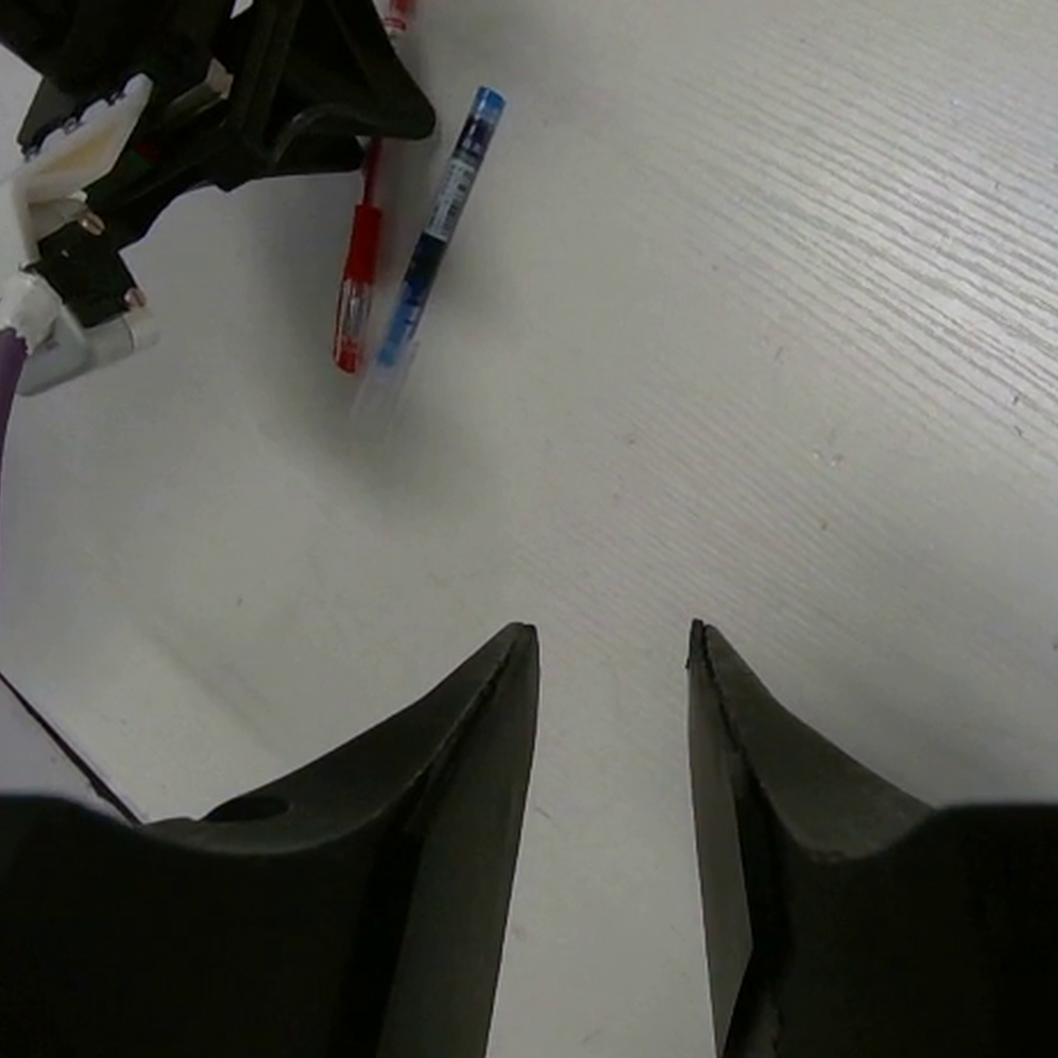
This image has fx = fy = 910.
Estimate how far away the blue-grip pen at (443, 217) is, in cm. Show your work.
Actual size ≈ 11.6 cm
Edges: (385, 374), (492, 89)
Apparent size = √((492 - 385)² + (374 - 89)²) = 304 px
Distance from the camera = focal length · actual size / apparent size = 910 · 11.6 / 304 = 34.7 cm
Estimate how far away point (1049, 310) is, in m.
0.276
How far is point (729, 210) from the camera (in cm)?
31.1
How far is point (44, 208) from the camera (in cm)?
22.2
